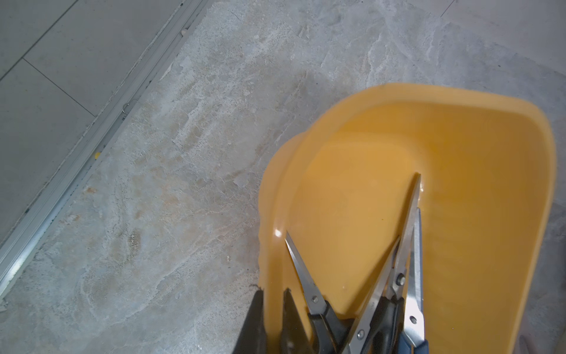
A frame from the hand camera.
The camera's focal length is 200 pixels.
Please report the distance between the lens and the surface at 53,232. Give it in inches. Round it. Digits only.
7
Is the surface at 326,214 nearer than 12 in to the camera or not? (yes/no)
Yes.
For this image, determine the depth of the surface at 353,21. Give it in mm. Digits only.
300
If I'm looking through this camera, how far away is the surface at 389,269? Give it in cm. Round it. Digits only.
15
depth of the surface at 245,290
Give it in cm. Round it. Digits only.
19
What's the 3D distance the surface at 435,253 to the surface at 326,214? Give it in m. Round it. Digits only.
0.10
